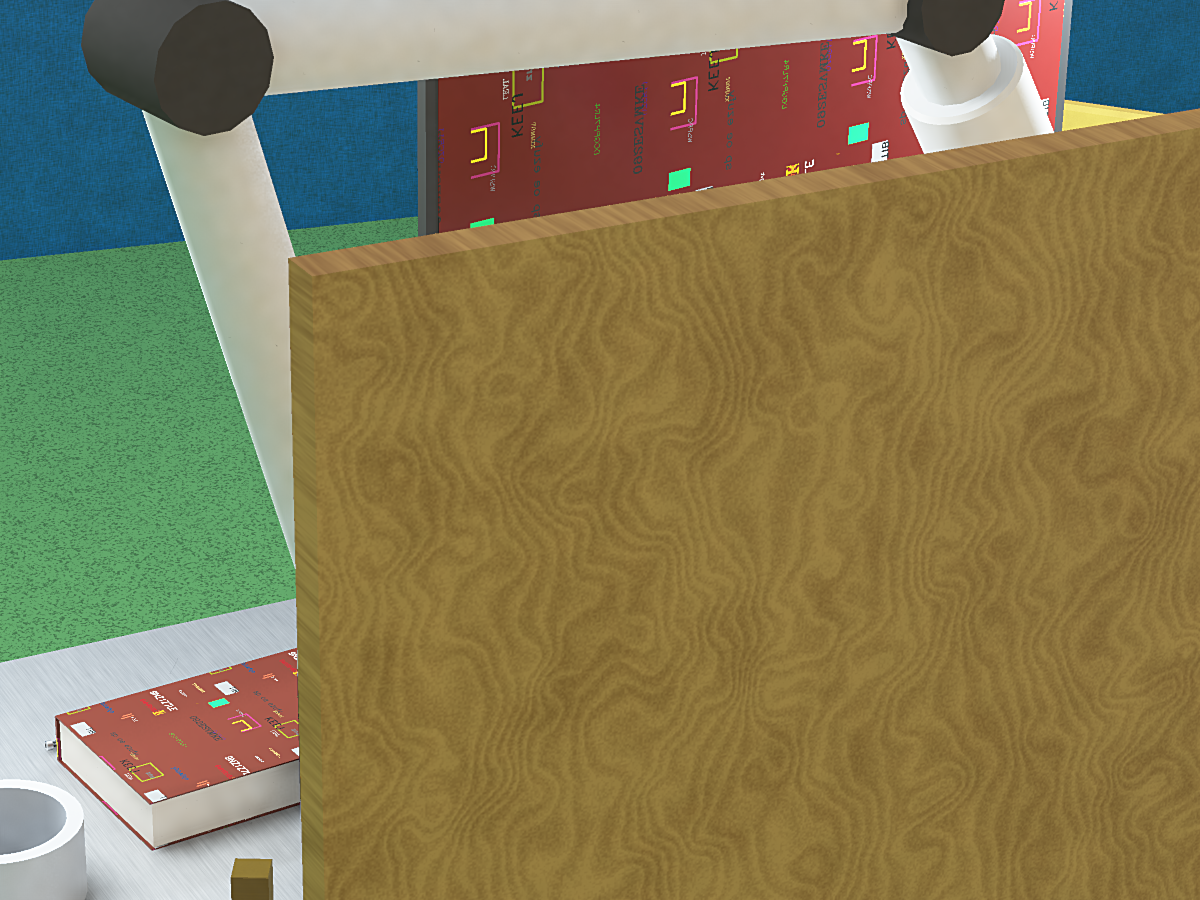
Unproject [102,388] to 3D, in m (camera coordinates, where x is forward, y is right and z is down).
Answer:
(4.566, -0.734, -0.091)

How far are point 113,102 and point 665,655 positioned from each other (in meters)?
3.983

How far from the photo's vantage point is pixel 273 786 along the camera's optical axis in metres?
1.868

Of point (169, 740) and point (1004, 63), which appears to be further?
point (169, 740)

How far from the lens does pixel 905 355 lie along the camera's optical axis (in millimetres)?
1181

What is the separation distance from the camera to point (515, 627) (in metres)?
1.137

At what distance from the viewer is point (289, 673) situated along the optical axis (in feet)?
6.464

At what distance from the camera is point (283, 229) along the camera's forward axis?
1514 mm

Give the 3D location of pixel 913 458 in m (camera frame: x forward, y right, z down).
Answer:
(1.201, 0.122, 0.003)

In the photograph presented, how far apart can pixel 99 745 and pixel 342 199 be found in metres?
3.407

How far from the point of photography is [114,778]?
6.104 ft

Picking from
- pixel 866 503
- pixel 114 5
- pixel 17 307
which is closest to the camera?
pixel 866 503

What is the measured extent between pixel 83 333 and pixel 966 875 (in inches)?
142.21

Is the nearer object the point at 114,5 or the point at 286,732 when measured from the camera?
the point at 114,5

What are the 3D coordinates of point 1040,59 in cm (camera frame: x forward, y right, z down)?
(214.8, 30.6, -27.1)

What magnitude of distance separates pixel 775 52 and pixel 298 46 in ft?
1.864

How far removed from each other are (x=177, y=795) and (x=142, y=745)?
2.58 inches

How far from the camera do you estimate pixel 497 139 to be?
6.065 ft

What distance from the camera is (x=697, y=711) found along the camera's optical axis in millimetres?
1194

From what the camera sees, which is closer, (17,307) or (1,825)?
(1,825)

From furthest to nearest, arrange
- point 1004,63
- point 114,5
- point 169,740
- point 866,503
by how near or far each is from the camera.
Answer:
point 169,740
point 1004,63
point 114,5
point 866,503

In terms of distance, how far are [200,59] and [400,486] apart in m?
0.410

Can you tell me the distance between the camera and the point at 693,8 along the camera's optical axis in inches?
63.29
